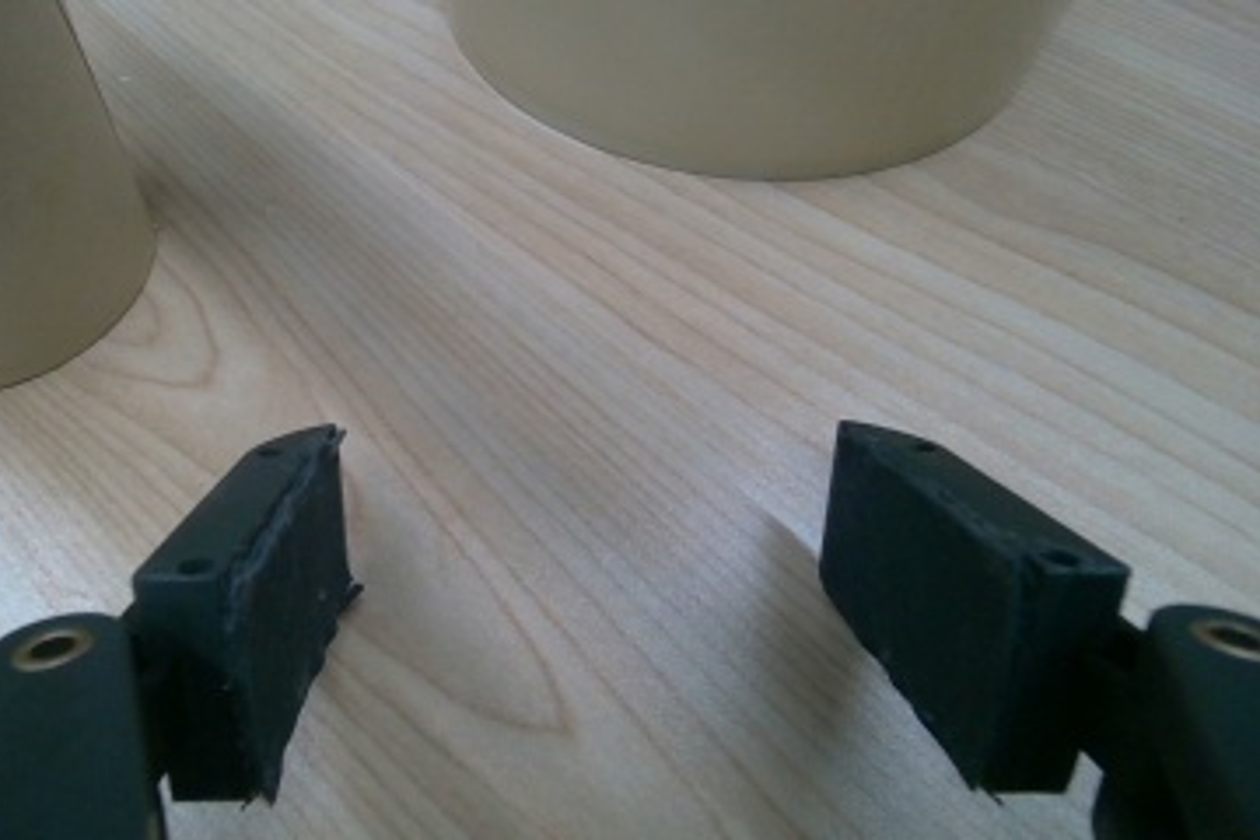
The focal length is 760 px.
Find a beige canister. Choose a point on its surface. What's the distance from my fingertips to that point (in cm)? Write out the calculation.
Where the fingertips would meet: at (579, 478), depth ~ 11.2 cm
Beige canister: at (750, 89), depth ~ 12.9 cm
Forward = object depth - fingertip depth = 12.9 - 11.2 = 1.7 cm
Right of the fingertips ~ 3.1 cm
Down from the fingertips ~ -6.5 cm
Total distance = sqrt(forward**2 + right**2 + down**2) = sqrt(1.7**2 + 3.1**2 + (-6.5)**2) = 7.4 cm
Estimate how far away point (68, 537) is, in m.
0.109
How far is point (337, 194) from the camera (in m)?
0.143
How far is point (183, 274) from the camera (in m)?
0.134
